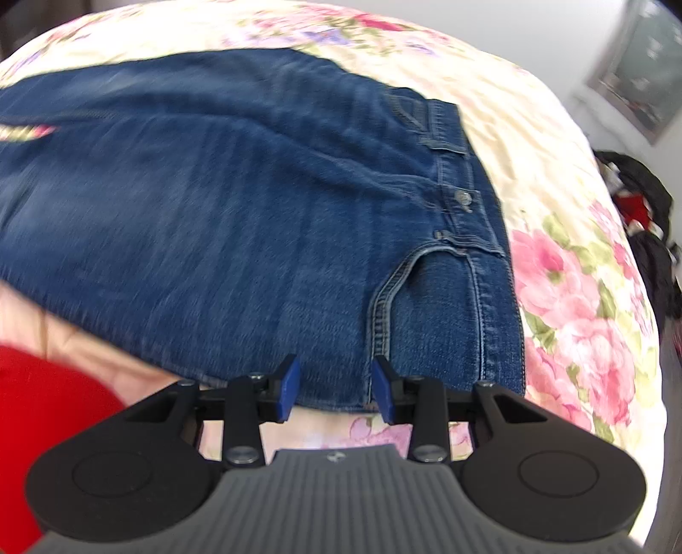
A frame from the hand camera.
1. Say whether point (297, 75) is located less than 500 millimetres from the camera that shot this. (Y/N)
Y
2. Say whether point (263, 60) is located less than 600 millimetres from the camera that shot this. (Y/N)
Y
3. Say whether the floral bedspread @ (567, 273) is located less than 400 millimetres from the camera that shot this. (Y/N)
Y
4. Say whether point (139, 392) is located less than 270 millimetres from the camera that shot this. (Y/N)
Y
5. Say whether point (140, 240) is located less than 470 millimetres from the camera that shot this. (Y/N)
Y
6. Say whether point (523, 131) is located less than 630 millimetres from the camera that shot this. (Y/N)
Y
